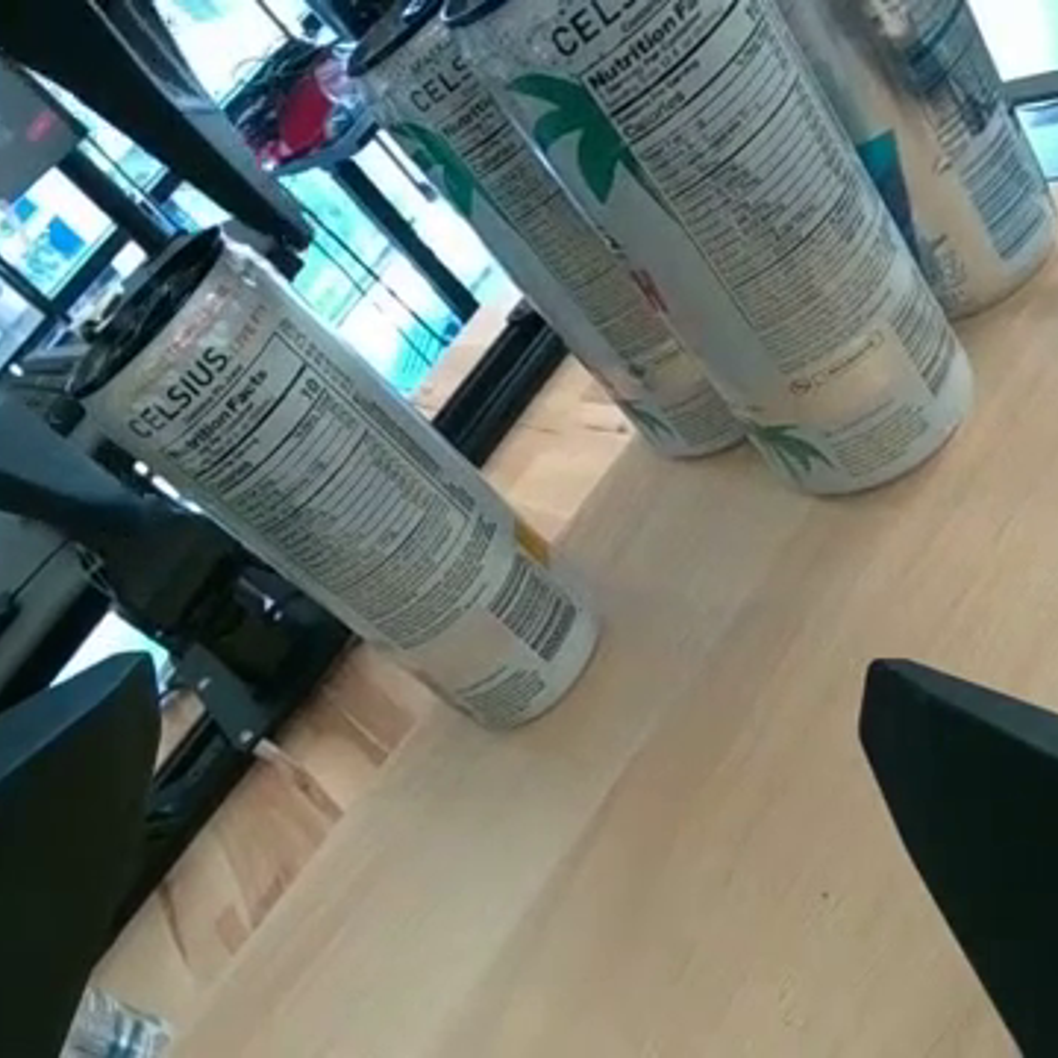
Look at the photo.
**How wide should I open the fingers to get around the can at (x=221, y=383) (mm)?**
53 millimeters

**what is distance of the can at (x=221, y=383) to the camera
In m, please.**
0.212 meters

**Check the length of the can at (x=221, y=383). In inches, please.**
6.4 inches

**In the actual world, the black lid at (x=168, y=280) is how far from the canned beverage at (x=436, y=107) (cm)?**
7.9 centimeters

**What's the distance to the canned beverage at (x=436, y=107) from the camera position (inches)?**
9.3 inches

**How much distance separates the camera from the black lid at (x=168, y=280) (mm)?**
223 millimeters

